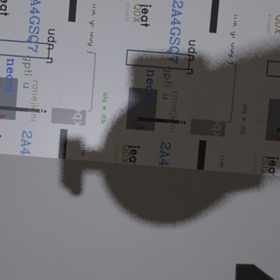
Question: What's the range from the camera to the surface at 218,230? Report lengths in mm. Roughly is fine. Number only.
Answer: 227

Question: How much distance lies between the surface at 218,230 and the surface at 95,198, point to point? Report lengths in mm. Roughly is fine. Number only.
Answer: 87

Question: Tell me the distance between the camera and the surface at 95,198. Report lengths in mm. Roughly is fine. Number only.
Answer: 221

